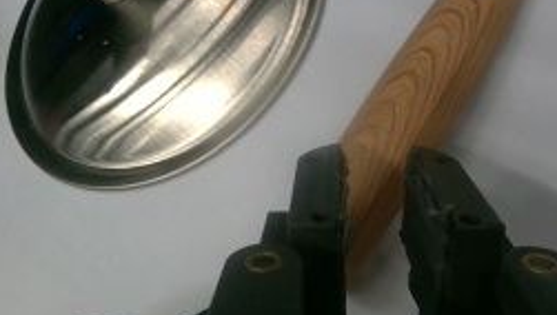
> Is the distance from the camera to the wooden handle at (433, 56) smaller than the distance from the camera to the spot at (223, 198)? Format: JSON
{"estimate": true}
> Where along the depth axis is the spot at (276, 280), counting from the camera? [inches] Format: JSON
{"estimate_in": 2.6}
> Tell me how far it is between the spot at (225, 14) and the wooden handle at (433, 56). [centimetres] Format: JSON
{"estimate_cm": 8.8}
